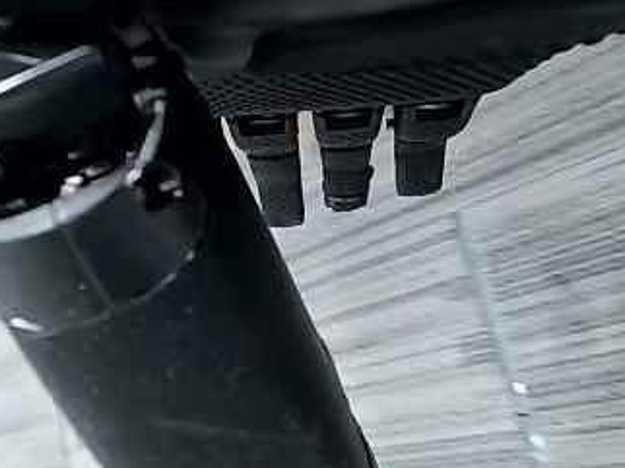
<question>Judge whether pixel column 511, row 166 lies more than 1000 mm away from the camera.</question>
<answer>nope</answer>
<question>Distance, pixel column 400, row 65 to pixel column 243, row 268 (millimetres)? Number only.</question>
<answer>31</answer>
<question>Camera distance of pixel column 243, row 268 (millimetres)? Number only.</question>
<answer>60</answer>
<question>Is pixel column 400, row 65 farther from the camera than pixel column 437, row 402?</question>
<answer>nope</answer>
<question>Give me the range from the camera to pixel column 587, row 117. Give it in millimetres. Number only.</question>
<answer>582</answer>
<question>Need the farther of pixel column 224, row 142 and pixel column 493, row 377 from the camera.</question>
<answer>pixel column 493, row 377</answer>
<question>Let me check the distance from pixel column 511, row 166 to pixel column 587, row 117. Give it in millimetres. Number only.</question>
<answer>80</answer>
<question>I want to know how far pixel column 437, row 402 is from pixel column 224, row 142. Give it in millimetres. Number only.</question>
<answer>649</answer>
